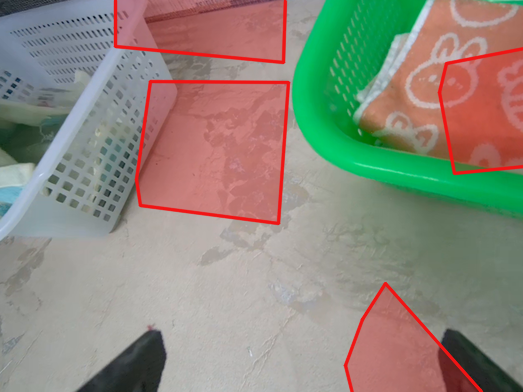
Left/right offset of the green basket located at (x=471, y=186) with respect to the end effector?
7.3 centimetres to the right
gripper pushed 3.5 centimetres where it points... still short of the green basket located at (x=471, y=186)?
yes
